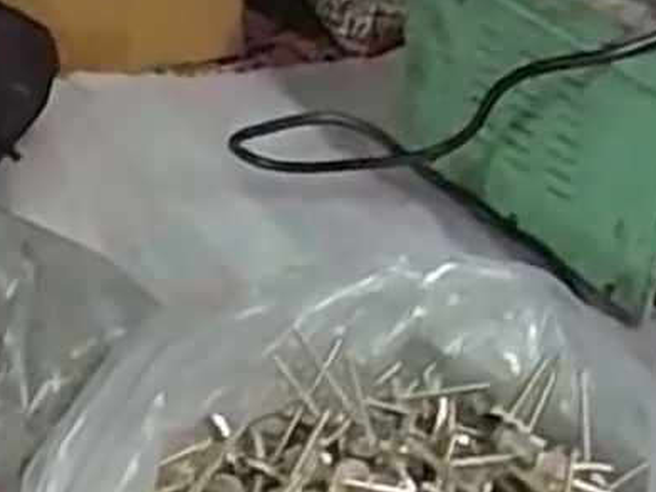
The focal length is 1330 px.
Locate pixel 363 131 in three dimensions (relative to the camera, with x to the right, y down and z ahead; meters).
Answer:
(0.014, -0.046, 0.533)

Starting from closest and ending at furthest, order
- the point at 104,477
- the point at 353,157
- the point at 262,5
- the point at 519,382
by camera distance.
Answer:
1. the point at 104,477
2. the point at 519,382
3. the point at 353,157
4. the point at 262,5

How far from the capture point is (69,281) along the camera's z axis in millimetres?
465

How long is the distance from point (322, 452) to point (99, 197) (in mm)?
198

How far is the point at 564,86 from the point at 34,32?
0.240 m

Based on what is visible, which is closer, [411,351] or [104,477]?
[104,477]

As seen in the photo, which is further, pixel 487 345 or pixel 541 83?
pixel 541 83

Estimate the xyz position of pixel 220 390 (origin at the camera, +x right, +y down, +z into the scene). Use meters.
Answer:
(-0.034, 0.046, 0.422)

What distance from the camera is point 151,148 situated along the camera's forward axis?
0.572 meters

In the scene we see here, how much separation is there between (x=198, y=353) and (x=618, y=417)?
0.132 m

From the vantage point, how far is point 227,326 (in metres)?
0.419

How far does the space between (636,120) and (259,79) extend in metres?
0.229

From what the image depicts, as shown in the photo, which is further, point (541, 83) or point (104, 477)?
point (541, 83)

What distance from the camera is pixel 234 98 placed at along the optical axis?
613 mm

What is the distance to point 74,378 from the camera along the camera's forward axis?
1.420 feet

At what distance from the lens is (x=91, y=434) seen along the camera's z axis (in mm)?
388

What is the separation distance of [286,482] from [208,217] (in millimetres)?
185

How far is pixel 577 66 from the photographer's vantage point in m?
0.466

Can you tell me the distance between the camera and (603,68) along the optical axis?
1.511ft

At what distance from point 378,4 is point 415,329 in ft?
0.921

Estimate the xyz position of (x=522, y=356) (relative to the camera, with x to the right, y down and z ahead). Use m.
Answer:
(0.062, 0.035, 0.421)

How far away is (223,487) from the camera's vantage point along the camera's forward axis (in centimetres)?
39.4

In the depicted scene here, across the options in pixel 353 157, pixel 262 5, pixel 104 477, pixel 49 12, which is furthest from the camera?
pixel 262 5
